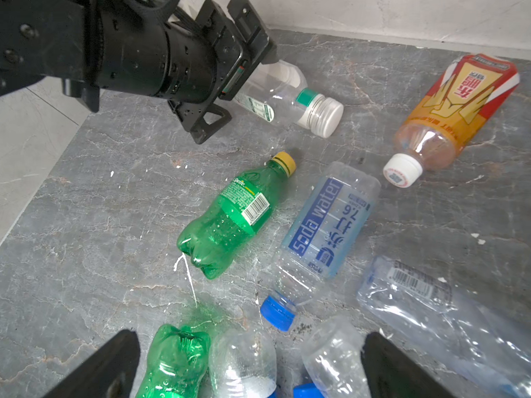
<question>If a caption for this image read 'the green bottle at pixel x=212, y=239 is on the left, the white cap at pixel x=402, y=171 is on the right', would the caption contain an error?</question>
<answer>No</answer>
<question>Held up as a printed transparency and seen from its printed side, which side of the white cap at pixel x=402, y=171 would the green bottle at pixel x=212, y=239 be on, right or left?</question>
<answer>Left</answer>
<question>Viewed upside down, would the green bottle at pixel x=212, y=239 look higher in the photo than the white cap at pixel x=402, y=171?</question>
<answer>Yes</answer>
